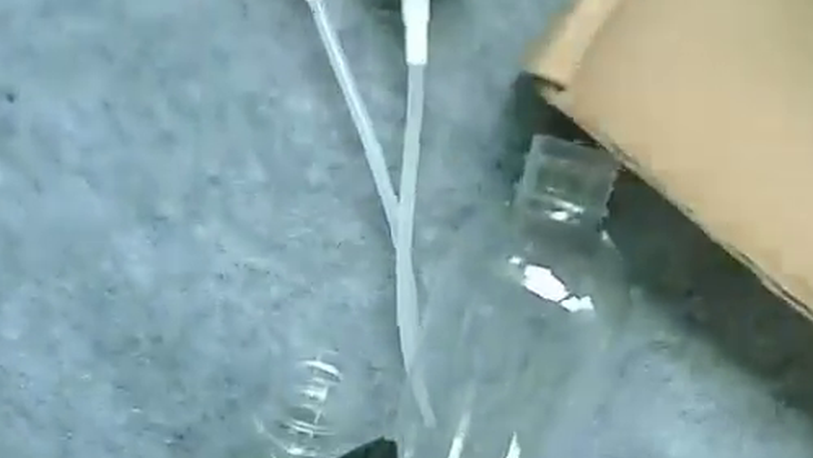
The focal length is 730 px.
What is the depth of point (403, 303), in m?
0.176
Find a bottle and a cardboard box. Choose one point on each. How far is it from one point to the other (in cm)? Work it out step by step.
Bottle: pixel (528, 300), depth ≈ 17.4 cm
Cardboard box: pixel (774, 77), depth ≈ 15.6 cm
Difference across the image ≈ 6.8 cm
Depth difference = 17.4 - 15.6 = 1.8 cm
Total distance = √(difference across the image² + depth difference²) = √(6.8² + 1.8²) = 7.0 cm
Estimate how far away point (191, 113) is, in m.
0.163
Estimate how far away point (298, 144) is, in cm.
16.4
